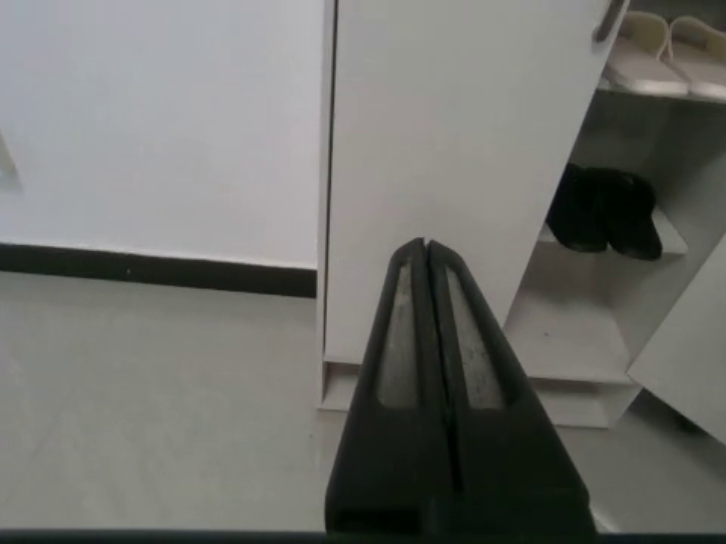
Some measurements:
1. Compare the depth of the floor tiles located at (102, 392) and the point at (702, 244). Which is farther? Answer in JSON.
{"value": "floor tiles located at (102, 392)"}
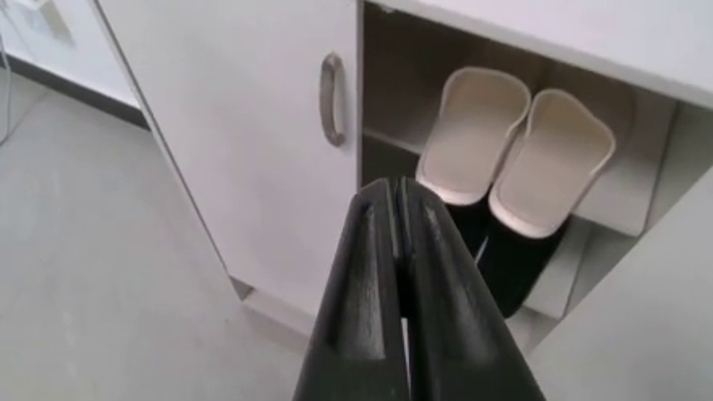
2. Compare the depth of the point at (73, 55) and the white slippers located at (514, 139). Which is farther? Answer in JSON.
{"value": "point at (73, 55)"}
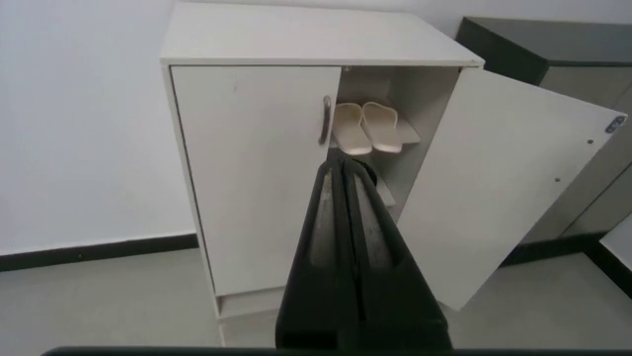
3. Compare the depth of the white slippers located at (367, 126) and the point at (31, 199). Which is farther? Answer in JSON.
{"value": "point at (31, 199)"}
